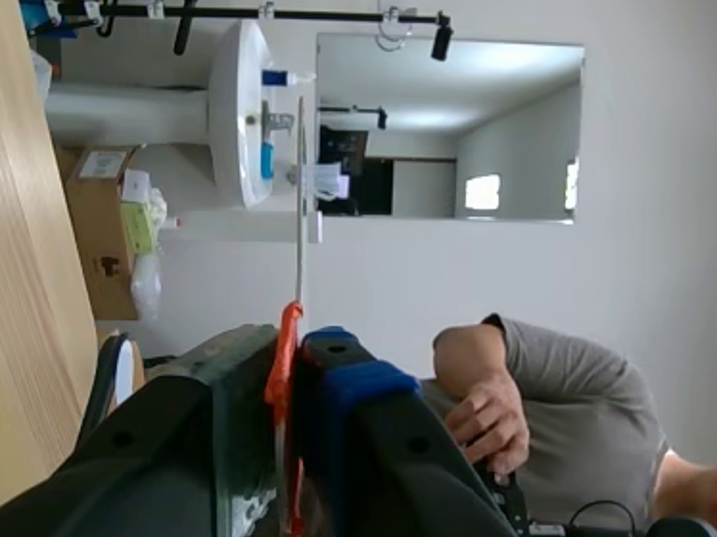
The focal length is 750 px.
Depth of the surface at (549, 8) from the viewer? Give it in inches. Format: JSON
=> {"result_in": 92.7}
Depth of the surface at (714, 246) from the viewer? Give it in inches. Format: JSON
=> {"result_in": 95.6}
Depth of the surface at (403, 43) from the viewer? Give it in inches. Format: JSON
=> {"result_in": 94.9}
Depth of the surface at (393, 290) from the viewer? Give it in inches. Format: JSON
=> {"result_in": 97.4}
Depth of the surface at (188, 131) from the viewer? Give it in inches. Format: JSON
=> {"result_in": 89.8}
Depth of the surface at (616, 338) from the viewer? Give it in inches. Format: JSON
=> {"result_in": 97.3}
